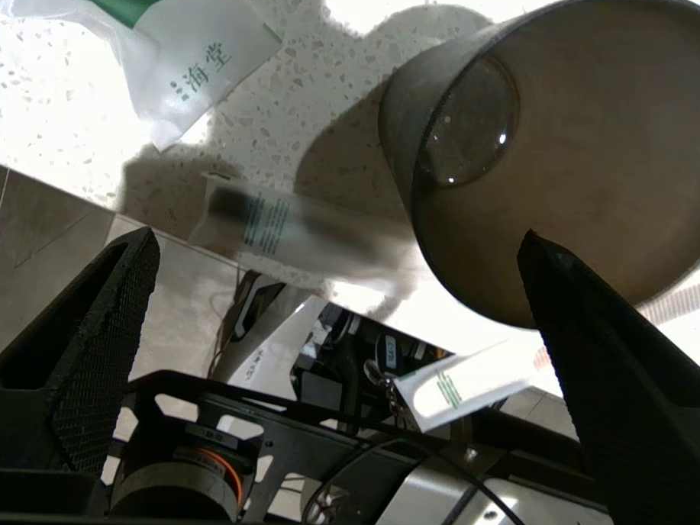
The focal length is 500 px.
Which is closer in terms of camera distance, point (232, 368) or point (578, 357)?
point (578, 357)

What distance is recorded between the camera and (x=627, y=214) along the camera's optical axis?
0.531ft

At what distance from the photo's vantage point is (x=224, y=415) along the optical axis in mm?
357

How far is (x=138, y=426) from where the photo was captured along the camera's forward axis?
35.0cm

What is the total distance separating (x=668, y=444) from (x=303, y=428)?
12.42 inches

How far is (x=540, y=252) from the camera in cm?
12.7

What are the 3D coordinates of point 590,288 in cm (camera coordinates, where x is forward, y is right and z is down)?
(11.3, 5.2, 0.6)

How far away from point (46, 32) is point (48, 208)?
0.553m

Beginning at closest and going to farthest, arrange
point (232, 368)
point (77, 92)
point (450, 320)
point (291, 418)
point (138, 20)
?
1. point (138, 20)
2. point (77, 92)
3. point (450, 320)
4. point (291, 418)
5. point (232, 368)

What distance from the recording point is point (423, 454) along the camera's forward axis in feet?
1.302

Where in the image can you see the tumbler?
(573, 158)

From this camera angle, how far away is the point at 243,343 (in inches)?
38.59

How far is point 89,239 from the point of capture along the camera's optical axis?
0.892 metres

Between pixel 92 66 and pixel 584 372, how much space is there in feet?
0.694

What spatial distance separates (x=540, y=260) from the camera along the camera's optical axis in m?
0.127

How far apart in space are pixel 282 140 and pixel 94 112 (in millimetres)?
83

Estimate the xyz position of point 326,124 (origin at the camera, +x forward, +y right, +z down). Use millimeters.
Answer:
(221, -11, -62)

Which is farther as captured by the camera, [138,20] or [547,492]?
[547,492]
